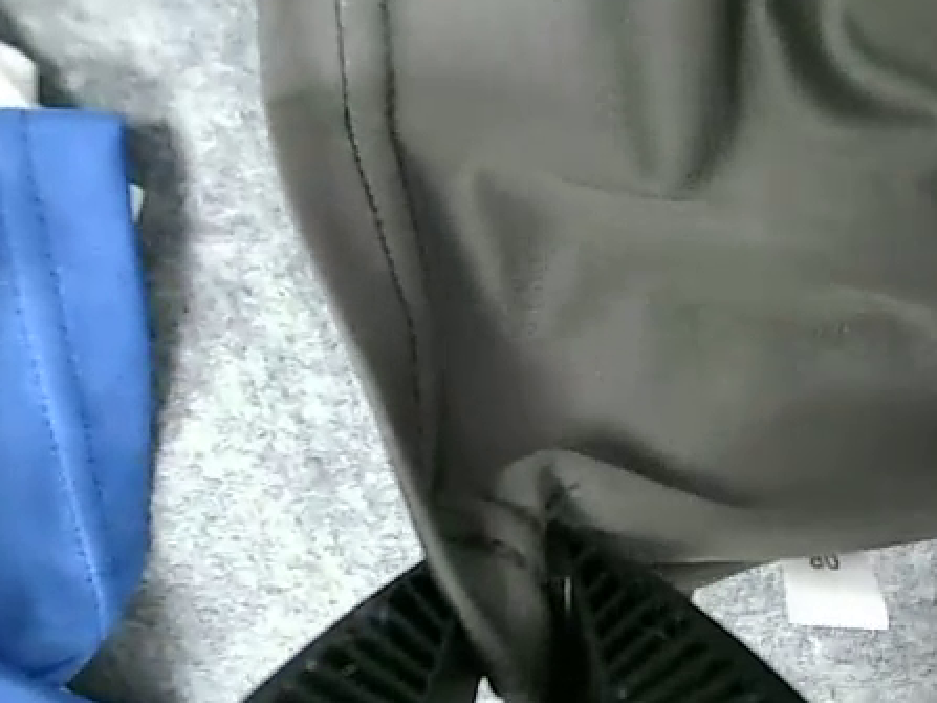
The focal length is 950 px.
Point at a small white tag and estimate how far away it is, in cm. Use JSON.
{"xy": [835, 592], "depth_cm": 20.9}
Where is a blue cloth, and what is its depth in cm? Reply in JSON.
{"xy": [38, 403], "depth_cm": 15.3}
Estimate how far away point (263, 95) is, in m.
0.137
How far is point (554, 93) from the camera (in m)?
0.138
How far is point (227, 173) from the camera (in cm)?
15.6
